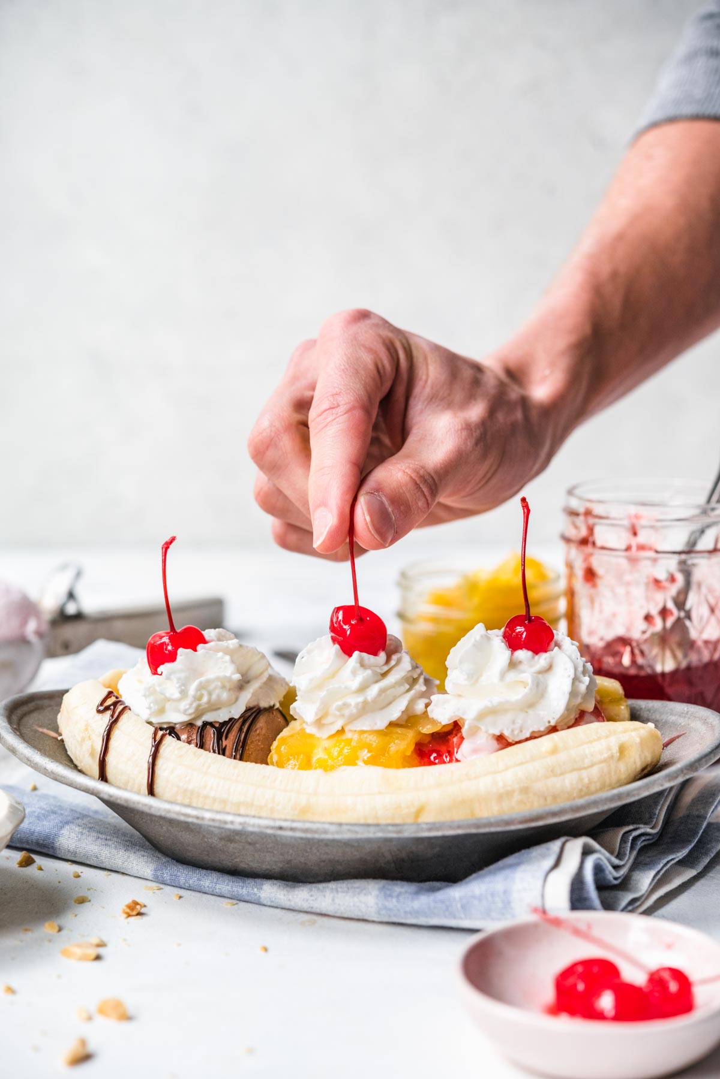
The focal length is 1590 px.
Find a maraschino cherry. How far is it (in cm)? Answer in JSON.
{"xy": [355, 616], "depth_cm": 50.7}
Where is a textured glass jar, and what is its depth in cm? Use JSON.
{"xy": [465, 605], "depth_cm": 70.8}
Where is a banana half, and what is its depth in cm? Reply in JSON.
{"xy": [360, 787], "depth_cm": 45.2}
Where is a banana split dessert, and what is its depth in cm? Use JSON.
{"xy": [360, 724], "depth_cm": 48.9}
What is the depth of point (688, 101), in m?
0.758
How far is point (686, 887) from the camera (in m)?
0.470
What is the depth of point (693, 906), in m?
0.459
